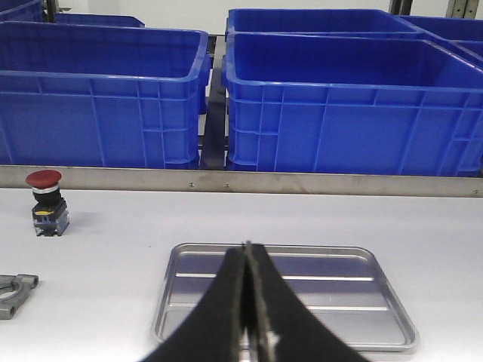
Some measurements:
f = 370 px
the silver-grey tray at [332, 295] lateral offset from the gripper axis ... Right: 92mm.
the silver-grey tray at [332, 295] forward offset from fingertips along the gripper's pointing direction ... 220mm.
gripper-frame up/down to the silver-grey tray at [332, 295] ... Down: 184mm.
